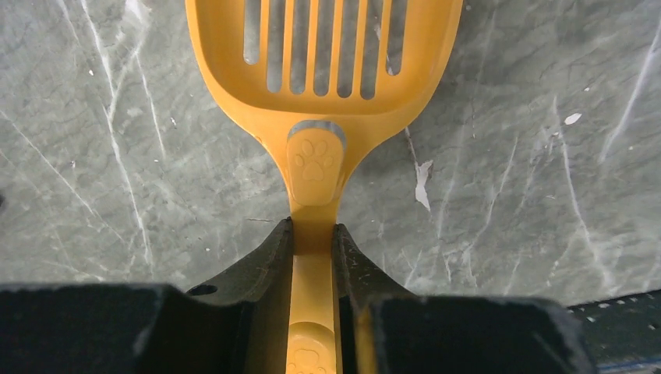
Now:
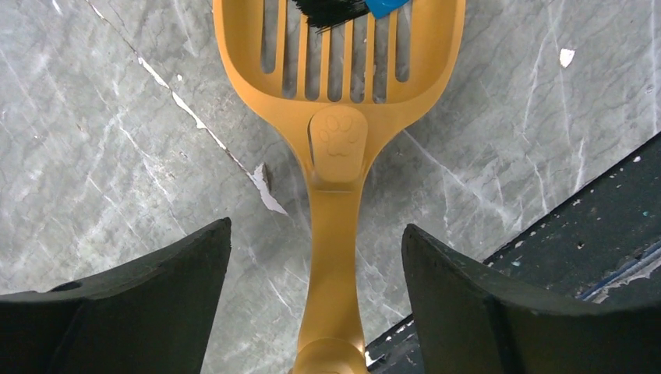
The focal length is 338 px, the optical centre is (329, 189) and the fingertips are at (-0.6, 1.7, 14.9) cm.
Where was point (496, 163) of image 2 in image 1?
[628, 236]
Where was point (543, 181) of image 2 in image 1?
[658, 266]
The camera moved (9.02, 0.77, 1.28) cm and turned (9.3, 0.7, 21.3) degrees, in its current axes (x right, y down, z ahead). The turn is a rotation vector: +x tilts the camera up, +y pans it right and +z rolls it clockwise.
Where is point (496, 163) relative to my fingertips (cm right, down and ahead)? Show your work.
Match in image 1: (628, 236)
Lens distortion: small
Without the rotation = (628, 236) rotated by (-9.3, -0.7, -21.3) degrees = (630, 178)
Parallax in x = 630 - 496 = 134 px
Pixels from centre = 630 - 329 = 301 px
Depth = (focal length * move right - pixels from centre * move ahead) / parallax = (338 * 9.02 - 301 * 1.28) / 134 = (3048.76 - 385.28) / 134 = 2663.48 / 134 = 19.9 cm
Right of the camera = (x - centre x) * depth / focal length = (496 - 329) * 19.9 / 338 = 9.8 cm
Down from the camera = (y - centre y) * depth / focal length = (163 - 189) * 19.9 / 338 = -1.5 cm
From the fingertips = (right, down, depth) - fingertips = (9.8, -1.5, 19.9) - (-0.6, 1.7, 14.9) = (10.4, -3.2, 5.0) cm
If I closed now, would that point be between the fingertips? no
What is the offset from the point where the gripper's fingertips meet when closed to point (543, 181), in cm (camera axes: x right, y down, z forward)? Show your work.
Match in image 1: (658, 266)
Lens distortion: small
Without the rotation = (658, 266) rotated by (-9.3, -0.7, -21.3) degrees = (672, 195)
Parallax in x = 672 - 543 = 129 px
Pixels from centre = 672 - 329 = 343 px
Depth = (focal length * move right - pixels from centre * move ahead) / parallax = (338 * 9.02 - 343 * 1.28) / 129 = (3048.76 - 439.04) / 129 = 2609.72 / 129 = 20.2 cm
Right of the camera ~ 13.0 cm
Down from the camera ~ -0.4 cm
From the fingertips = (right, down, depth) - fingertips = (13.0, -0.4, 20.2) - (-0.6, 1.7, 14.9) = (13.6, -2.1, 5.3) cm
If I closed now, would that point be between the fingertips? no
